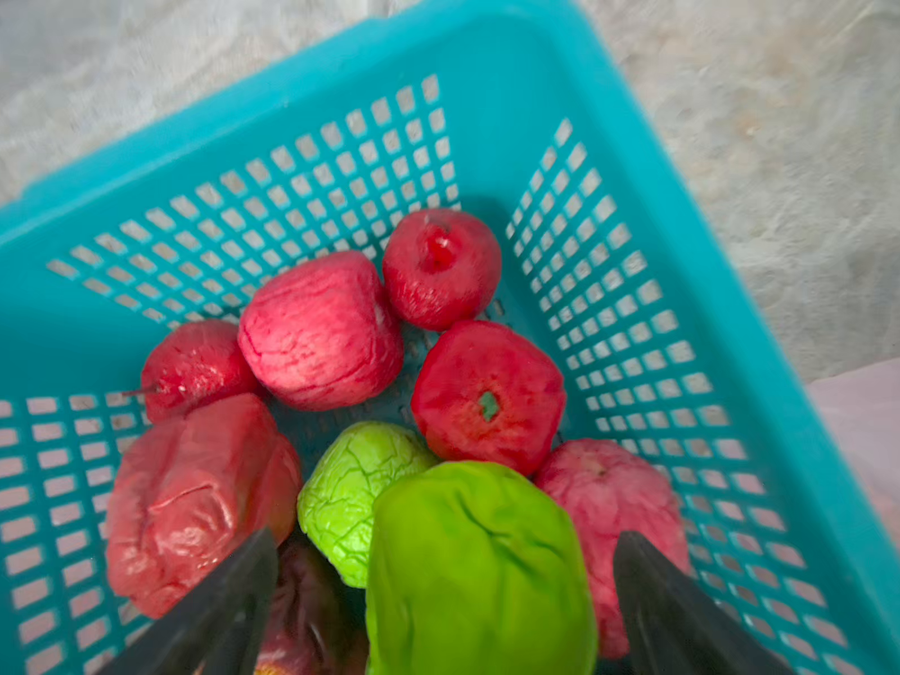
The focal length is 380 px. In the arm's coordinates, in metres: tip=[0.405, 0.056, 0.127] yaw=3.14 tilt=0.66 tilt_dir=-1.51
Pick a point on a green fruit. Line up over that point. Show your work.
Green fruit: pixel (479, 592)
Spot straight below the gripper: (457, 553)
Offset right in the picture ≈ 0.005 m
Offset up in the picture ≈ -0.007 m
Picture right, in the arm's axes = (cos(yaw), sin(yaw)) = (cos(3.14), sin(3.14)) = (-1.000, 0.002)
Picture up, in the arm's axes = (-sin(yaw), cos(yaw)) = (-0.002, -1.000)
Move = offset right × picture right + offset up × picture up = 0.005 × (-1.000, 0.002) + (-0.007) × (-0.002, -1.000) = (-0.005, 0.007) m
Goal = tip + move = (0.405, 0.056) + (-0.005, 0.007) = (0.400, 0.063) m
Distance to move = √((-0.005)² + 0.007²) = 0.009 m
Lined up before the move (within 0.02 m)? 0.009 < 0.02, so yes
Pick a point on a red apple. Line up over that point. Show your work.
Red apple: pixel (322, 338)
Spot straight below the gripper: (457, 553)
Offset right in the picture ≈ -0.061 m
Offset up in the picture ≈ 0.061 m
Picture right, in the arm's axes = (cos(yaw), sin(yaw)) = (cos(3.14), sin(3.14)) = (-1.000, 0.002)
Picture up, in the arm's axes = (-sin(yaw), cos(yaw)) = (-0.002, -1.000)
Move = offset right × picture right + offset up × picture up = -0.061 × (-1.000, 0.002) + 0.061 × (-0.002, -1.000) = (0.061, -0.061) m
Goal = tip + move = (0.405, 0.056) + (0.061, -0.061) = (0.466, -0.005) m
Distance to move = √(0.061² + (-0.061)²) = 0.086 m
Lined up before the move (within 0.02 m)? 0.086 ≥ 0.02, so no
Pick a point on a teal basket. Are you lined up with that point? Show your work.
Teal basket: pixel (464, 104)
Spot straight below the gripper: (457, 553)
Offset right in the picture ≈ 0.000 m
Offset up in the picture ≈ 0.149 m
Picture right, in the arm's axes = (cos(yaw), sin(yaw)) = (cos(3.14), sin(3.14)) = (-1.000, 0.002)
Picture up, in the arm's axes = (-sin(yaw), cos(yaw)) = (-0.002, -1.000)
Move = offset right × picture right + offset up × picture up = 0.000 × (-1.000, 0.002) + 0.149 × (-0.002, -1.000) = (0.000, -0.149) m
Goal = tip + move = (0.405, 0.056) + (0.000, -0.149) = (0.405, -0.093) m
Distance to move = √(0.000² + (-0.149)²) = 0.149 m
Lined up (within 0.02 m)? 0.149 ≥ 0.02, so no
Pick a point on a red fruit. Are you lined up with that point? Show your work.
Red fruit: pixel (441, 254)
Spot straight below the gripper: (457, 553)
Offset right in the picture ≈ -0.011 m
Offset up in the picture ≈ 0.100 m
Picture right, in the arm's axes = (cos(yaw), sin(yaw)) = (cos(3.14), sin(3.14)) = (-1.000, 0.002)
Picture up, in the arm's axes = (-sin(yaw), cos(yaw)) = (-0.002, -1.000)
Move = offset right × picture right + offset up × picture up = -0.011 × (-1.000, 0.002) + 0.100 × (-0.002, -1.000) = (0.011, -0.100) m
Goal = tip + move = (0.405, 0.056) + (0.011, -0.100) = (0.416, -0.044) m
Distance to move = √(0.011² + (-0.100)²) = 0.101 m
Lined up (within 0.02 m)? 0.101 ≥ 0.02, so no
